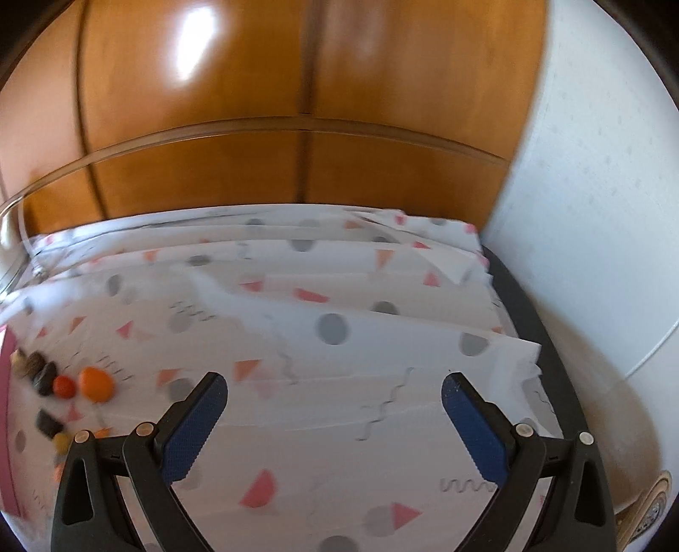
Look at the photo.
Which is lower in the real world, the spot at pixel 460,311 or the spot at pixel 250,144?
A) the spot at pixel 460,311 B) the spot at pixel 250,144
A)
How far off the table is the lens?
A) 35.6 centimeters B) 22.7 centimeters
B)
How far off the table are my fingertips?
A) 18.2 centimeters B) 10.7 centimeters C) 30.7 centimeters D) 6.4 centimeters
B)
